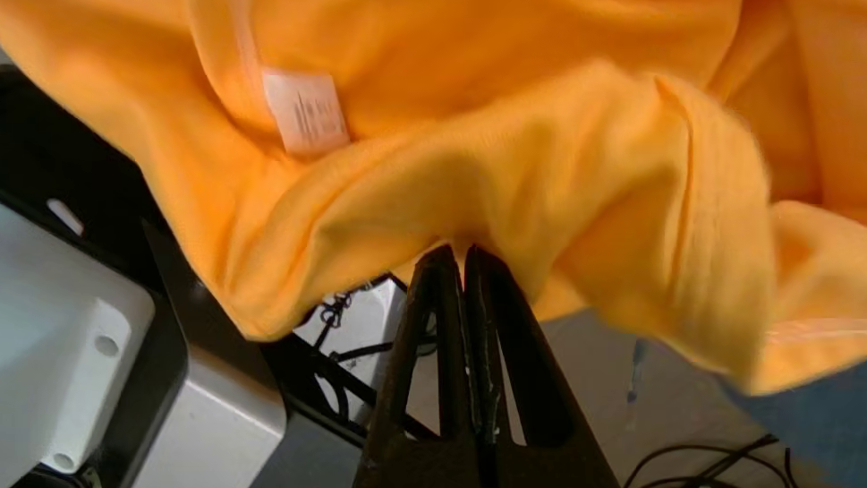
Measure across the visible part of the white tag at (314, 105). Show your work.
True size ≈ 1.7 cm
Opposite edges: (274, 117), (337, 99)
Size in the image = √((337 - 274)² + (117 - 99)²) = 66 px
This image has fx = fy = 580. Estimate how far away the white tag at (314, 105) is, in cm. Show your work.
Depth = focal length × true size / size in the image = 580 × 1.7 / 66 = 14.9 cm
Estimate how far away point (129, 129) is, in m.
0.147
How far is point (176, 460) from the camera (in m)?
0.295
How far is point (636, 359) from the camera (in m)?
0.805
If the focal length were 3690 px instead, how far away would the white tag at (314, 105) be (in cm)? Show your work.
Depth = focal length × true size / size in the image = 3690 × 1.7 / 66 = 95.0 cm
